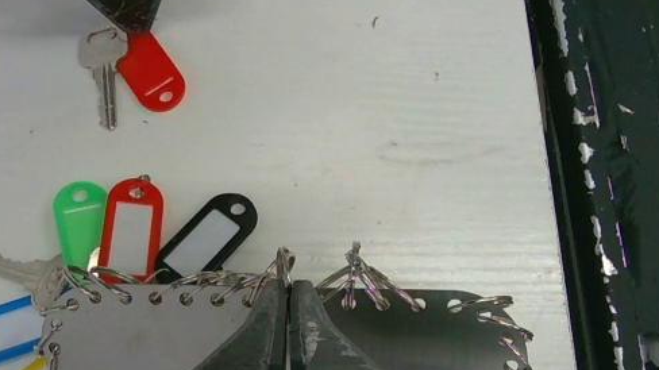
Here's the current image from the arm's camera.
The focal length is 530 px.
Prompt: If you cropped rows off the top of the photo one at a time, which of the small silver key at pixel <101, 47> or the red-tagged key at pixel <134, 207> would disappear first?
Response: the small silver key

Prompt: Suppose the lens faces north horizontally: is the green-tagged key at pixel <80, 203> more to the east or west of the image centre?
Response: west

